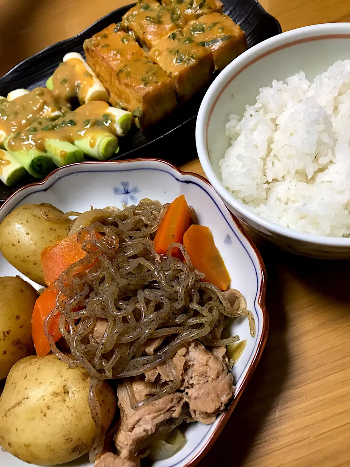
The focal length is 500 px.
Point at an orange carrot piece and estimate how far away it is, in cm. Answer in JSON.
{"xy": [41, 318], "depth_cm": 26.9}
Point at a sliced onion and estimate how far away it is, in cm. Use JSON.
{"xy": [167, 446], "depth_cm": 24.3}
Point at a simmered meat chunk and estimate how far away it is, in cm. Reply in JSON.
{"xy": [199, 379], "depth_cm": 24.3}
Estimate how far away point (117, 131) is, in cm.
35.5
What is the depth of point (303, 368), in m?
0.255
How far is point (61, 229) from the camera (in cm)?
30.1
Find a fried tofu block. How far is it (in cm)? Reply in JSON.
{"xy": [183, 63], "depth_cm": 35.2}
